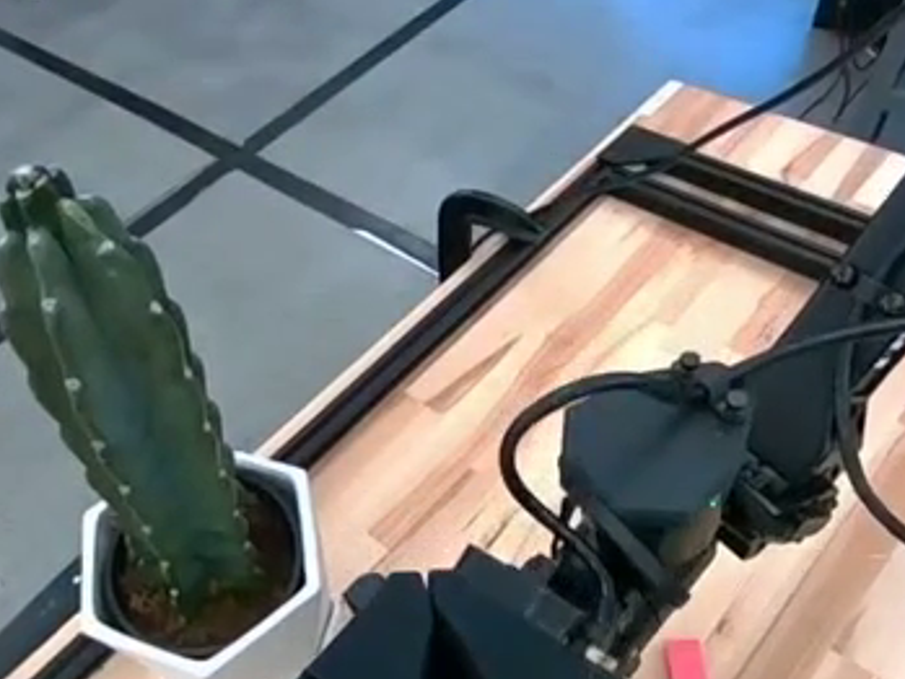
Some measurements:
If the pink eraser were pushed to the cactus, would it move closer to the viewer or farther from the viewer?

Closer

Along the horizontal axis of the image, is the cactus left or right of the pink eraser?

Left

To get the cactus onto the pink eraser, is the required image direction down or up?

Down

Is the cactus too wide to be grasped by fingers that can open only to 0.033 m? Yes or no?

Yes

